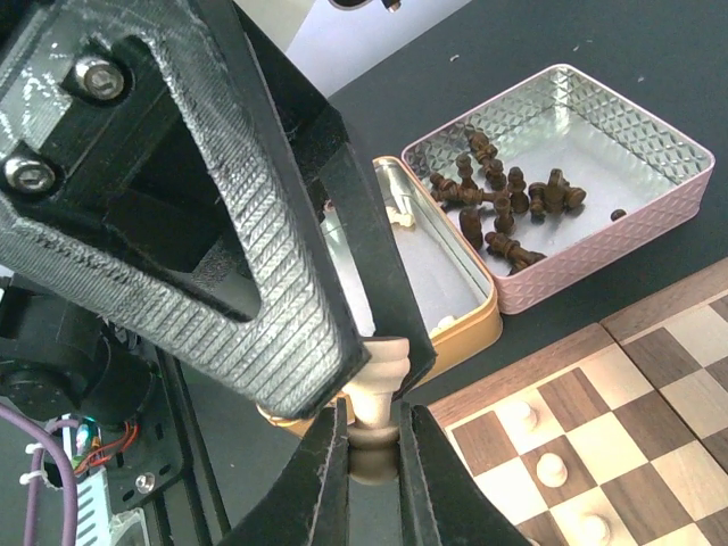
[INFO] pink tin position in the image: <620, 137>
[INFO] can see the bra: no
